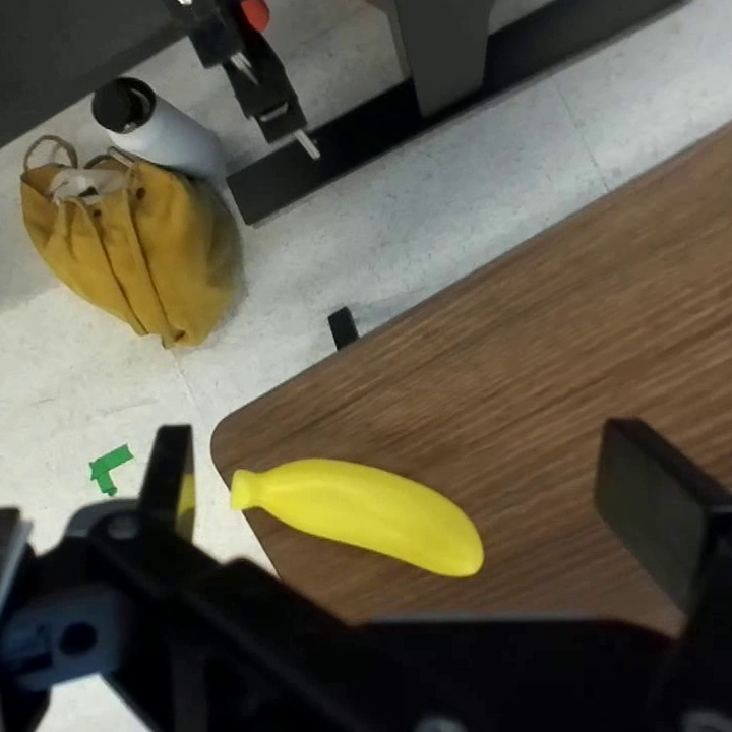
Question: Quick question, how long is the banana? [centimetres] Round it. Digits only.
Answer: 10

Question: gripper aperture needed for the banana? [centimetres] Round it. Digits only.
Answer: 3

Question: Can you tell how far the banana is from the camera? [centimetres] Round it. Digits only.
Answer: 29

